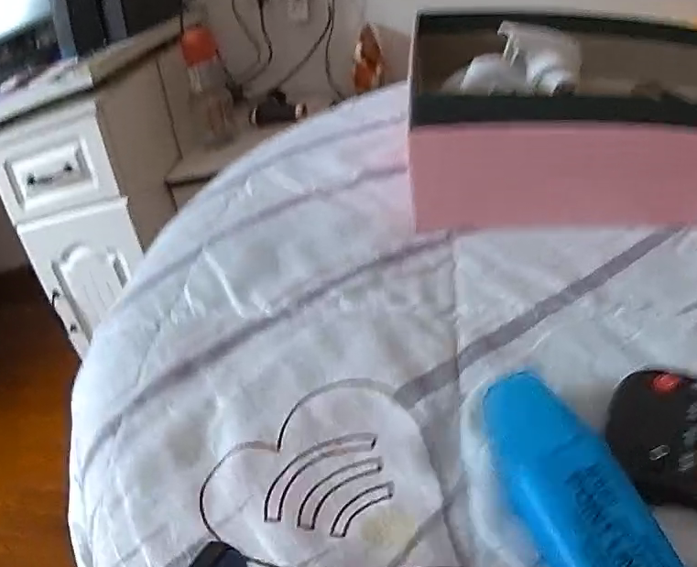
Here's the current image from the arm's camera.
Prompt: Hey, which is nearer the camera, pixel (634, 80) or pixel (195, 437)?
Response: Pixel (195, 437).

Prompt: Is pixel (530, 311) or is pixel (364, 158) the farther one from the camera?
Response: Pixel (364, 158).

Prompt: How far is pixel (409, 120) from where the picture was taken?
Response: 8.1 inches.

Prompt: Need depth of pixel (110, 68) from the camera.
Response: 34.3 inches.

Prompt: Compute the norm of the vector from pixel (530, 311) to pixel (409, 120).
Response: 3.4 inches.

